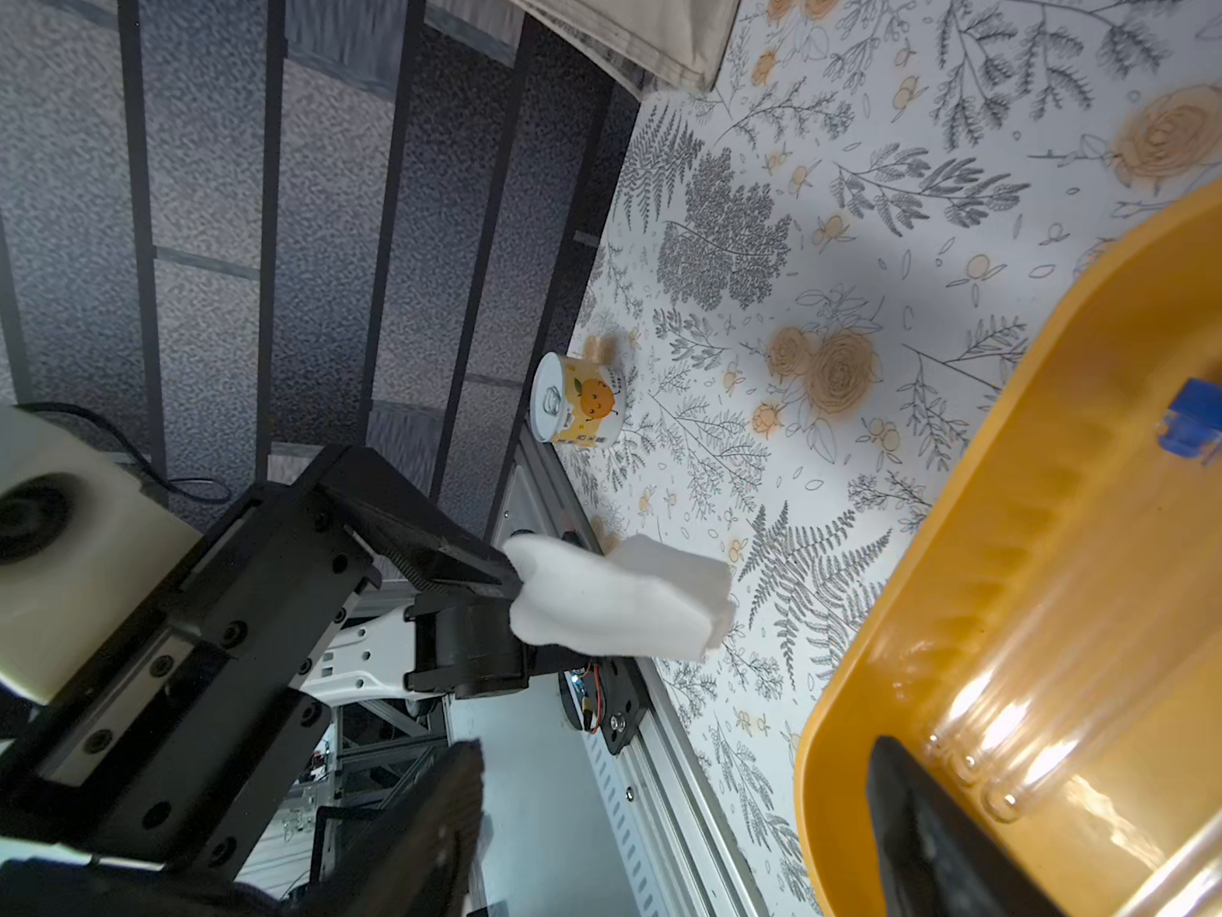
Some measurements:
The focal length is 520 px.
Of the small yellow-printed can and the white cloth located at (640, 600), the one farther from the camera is the small yellow-printed can.
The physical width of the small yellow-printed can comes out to 9 centimeters.
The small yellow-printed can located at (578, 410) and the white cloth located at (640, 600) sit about 31 centimeters from each other.
